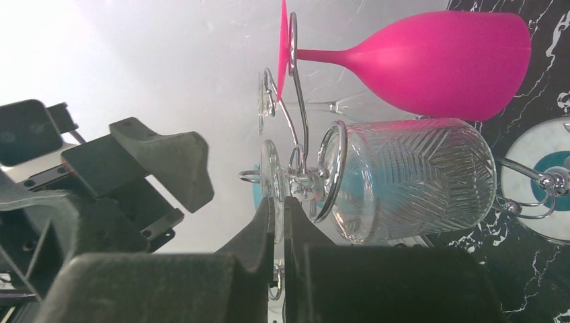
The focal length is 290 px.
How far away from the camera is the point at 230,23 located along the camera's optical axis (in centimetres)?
51.9

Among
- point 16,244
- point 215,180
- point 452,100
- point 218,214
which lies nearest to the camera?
point 16,244

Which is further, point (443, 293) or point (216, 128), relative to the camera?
point (216, 128)

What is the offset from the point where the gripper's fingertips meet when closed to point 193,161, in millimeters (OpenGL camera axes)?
(-49, 19, -29)

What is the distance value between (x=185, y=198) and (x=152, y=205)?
3.7 cm

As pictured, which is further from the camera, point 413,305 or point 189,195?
point 189,195

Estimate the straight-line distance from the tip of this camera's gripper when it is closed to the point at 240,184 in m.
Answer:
0.55

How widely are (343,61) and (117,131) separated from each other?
0.612 ft

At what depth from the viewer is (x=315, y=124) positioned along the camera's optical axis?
646mm

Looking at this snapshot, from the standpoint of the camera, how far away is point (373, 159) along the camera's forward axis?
0.444ft

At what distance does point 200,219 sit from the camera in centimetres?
71.1

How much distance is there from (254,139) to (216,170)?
11.3 cm

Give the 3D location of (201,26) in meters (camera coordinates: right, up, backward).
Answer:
(-0.149, 0.244, -0.514)

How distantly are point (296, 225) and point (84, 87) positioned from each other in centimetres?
59.3

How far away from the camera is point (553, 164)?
12.81 inches

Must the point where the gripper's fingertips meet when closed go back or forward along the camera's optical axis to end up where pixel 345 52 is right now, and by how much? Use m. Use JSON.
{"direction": "forward", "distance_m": 0.081}

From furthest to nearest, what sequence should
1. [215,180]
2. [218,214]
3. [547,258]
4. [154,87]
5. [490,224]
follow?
[218,214]
[215,180]
[154,87]
[490,224]
[547,258]

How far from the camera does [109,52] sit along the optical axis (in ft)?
1.68

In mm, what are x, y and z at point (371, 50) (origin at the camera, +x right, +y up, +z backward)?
(65, 86, -219)

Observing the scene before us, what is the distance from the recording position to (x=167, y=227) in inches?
8.51

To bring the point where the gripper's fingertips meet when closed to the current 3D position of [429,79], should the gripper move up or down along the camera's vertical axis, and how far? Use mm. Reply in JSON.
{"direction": "up", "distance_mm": 78}

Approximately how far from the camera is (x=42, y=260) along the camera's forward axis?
15.1 centimetres

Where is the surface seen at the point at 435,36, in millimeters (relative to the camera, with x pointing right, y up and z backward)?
(105, 90, -202)

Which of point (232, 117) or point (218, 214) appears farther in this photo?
point (218, 214)

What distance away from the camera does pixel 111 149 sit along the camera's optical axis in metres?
0.23

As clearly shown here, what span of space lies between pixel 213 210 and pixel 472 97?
2.024 ft

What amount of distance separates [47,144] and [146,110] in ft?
1.21
